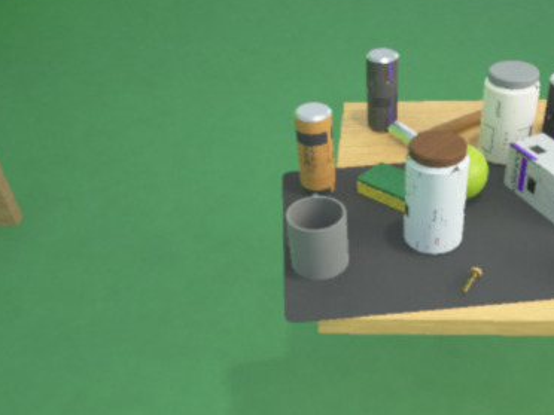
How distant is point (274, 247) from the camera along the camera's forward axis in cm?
186.5

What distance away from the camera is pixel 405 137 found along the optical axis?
1061 mm

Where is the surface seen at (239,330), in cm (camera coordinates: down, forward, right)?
(31.1, 160.3, -9.5)

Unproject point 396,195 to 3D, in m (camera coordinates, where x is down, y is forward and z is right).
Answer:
(-0.018, 0.916, 0.174)

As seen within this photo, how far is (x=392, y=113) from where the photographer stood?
43.38 inches

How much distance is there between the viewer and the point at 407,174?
800 millimetres

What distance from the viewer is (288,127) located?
96.88 inches

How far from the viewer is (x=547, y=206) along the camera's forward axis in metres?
0.868

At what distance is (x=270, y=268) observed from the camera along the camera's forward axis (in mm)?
1790

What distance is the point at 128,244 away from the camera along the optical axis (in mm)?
1953

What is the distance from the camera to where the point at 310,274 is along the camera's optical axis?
2.694 feet

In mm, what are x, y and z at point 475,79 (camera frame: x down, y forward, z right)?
(-538, 2650, 832)
